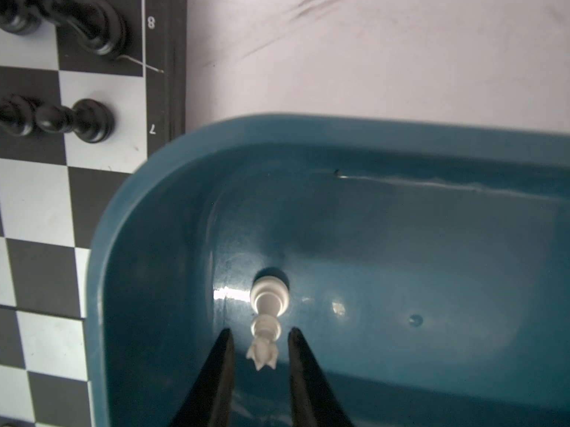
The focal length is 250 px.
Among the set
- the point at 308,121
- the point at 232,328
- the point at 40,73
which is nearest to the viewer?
the point at 308,121

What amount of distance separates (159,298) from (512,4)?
0.558 feet

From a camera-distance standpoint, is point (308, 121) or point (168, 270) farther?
point (168, 270)

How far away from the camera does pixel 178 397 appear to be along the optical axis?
0.379ft

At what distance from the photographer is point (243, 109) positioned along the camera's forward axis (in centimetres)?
11.0

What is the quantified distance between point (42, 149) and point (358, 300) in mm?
159

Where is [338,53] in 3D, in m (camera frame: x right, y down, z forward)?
(0.022, -0.064, 0.105)

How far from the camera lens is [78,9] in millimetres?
67

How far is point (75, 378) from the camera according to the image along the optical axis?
126 millimetres

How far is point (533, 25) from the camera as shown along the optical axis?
0.104m

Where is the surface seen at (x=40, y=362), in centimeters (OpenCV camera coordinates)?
(-13.1, 7.5, 12.3)

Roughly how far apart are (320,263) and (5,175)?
0.490 feet

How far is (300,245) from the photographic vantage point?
12.4cm

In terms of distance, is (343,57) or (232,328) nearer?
(343,57)

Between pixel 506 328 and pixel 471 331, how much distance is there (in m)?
0.015

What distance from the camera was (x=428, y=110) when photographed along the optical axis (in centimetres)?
11.1

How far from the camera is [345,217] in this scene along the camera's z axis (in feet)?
0.394

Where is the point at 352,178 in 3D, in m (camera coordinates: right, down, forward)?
(0.029, -0.015, 0.115)

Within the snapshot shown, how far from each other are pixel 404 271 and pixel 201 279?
0.099 metres

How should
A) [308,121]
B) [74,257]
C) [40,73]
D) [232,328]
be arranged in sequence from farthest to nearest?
[232,328] → [74,257] → [40,73] → [308,121]

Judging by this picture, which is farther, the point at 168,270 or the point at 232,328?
the point at 232,328

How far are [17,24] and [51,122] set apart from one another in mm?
45

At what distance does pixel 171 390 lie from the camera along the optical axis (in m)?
0.108
